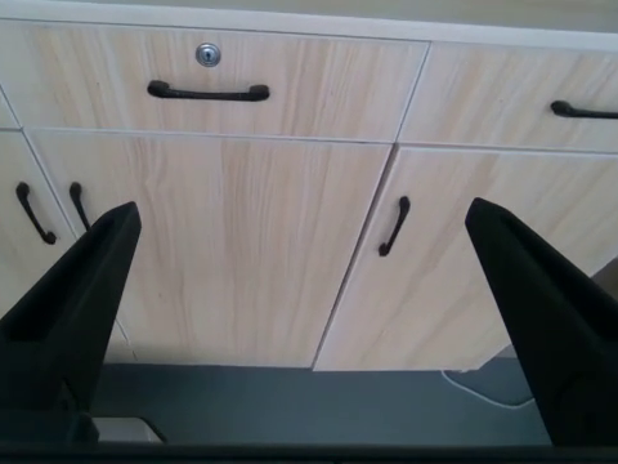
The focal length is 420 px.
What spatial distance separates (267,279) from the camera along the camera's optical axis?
2.517 ft

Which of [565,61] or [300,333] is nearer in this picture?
[565,61]

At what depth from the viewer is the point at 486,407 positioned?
1.154m

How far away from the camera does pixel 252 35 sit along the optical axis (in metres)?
0.399

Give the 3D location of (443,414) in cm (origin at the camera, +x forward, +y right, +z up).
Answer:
(112.7, 34.8, -47.6)

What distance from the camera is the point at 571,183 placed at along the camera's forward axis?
0.632m

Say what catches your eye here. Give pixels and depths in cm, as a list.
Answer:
- cabinet doors [213,245]: 67.0 cm

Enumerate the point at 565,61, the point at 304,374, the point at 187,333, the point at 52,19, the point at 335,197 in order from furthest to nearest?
the point at 304,374, the point at 187,333, the point at 335,197, the point at 565,61, the point at 52,19

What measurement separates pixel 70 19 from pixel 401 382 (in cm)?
109.0

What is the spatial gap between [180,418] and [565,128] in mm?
994

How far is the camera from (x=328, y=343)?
3.355 feet

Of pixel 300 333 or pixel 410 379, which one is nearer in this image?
pixel 300 333

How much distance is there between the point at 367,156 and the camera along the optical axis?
0.541 m

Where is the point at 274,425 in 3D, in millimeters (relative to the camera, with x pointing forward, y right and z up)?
(1046, -88, -485)

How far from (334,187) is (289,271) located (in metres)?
0.226

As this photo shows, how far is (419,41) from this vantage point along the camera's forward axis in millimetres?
425

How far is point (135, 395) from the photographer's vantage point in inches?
40.86

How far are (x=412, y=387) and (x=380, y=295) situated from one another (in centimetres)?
44.4
